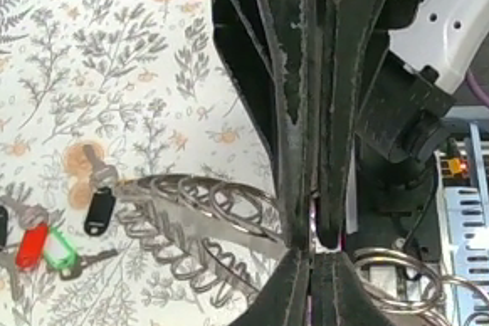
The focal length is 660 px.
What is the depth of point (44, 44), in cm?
69.3
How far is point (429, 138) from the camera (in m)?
0.486
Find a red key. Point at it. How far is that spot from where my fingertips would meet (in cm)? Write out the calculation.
Where the fingertips would meet: at (306, 263), depth ≈ 14.9 cm
Red key: at (29, 252), depth ≈ 56.7 cm
Ahead = object depth − fingertip depth = 56.7 − 14.9 = 41.8 cm
Right of the fingertips ≈ -25.2 cm
Down from the fingertips ≈ 4.3 cm
Distance = √(ahead² + right² + down²) = √(41.8² + (-25.2)² + 4.3²) = 49.0 cm
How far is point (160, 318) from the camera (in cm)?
54.2
